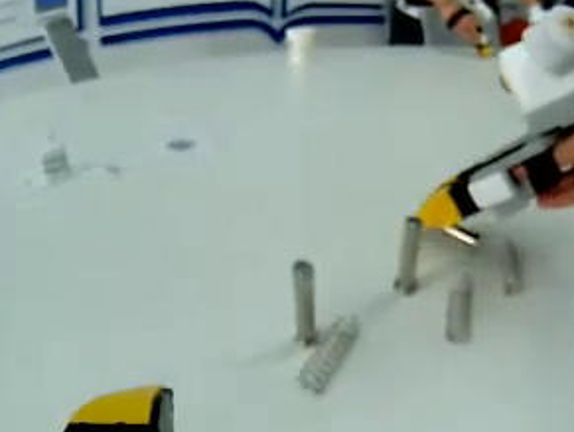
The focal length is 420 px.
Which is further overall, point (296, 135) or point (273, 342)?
point (296, 135)

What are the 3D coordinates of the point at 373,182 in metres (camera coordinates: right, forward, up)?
(0.091, 0.434, 0.035)

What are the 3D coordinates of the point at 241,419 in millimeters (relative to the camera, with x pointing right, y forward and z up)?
(-29, 207, -109)

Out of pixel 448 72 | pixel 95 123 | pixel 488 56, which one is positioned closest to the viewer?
pixel 95 123

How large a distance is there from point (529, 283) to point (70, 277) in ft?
1.203

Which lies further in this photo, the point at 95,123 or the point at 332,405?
the point at 95,123

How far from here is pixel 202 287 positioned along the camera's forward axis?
302mm

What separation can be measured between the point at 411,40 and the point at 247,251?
144.0cm

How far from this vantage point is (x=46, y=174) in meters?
0.447

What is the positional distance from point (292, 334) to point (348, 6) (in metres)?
2.512

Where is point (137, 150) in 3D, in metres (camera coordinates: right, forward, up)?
(-0.202, 0.529, 0.082)

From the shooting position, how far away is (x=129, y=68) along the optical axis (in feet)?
6.587

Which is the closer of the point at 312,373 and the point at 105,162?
the point at 312,373

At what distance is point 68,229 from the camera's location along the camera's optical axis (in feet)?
1.212

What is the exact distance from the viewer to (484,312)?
10.24 inches

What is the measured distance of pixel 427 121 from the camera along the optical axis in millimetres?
608

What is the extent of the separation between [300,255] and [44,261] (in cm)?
23.0

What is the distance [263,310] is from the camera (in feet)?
0.914

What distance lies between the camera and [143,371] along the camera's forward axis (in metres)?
0.235

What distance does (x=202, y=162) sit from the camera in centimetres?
48.8

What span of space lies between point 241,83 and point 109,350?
2.190 feet

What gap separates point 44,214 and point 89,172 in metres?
0.094

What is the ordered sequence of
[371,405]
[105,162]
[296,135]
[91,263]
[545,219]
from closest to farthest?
[371,405]
[91,263]
[545,219]
[105,162]
[296,135]
